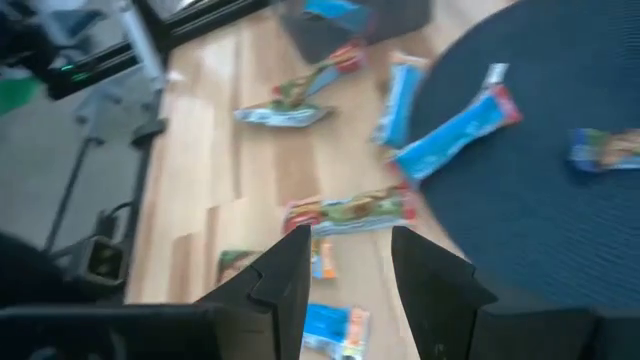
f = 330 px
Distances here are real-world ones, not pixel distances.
Based on this photo, what's the distance between pixel 210,282 and pixel 120,162?

approximately 276 millimetres

Pixel 434,253 and pixel 509,156: which is further from the camera?

pixel 509,156

Estimate the distance that separates pixel 434,253 and pixel 509,156.

approximately 249 millimetres

Looking at this photo, what's the depth of pixel 120,162?

approximately 478 millimetres

Is pixel 27,124 less than 5700 millimetres out from the lens? Reply YES or NO.

YES

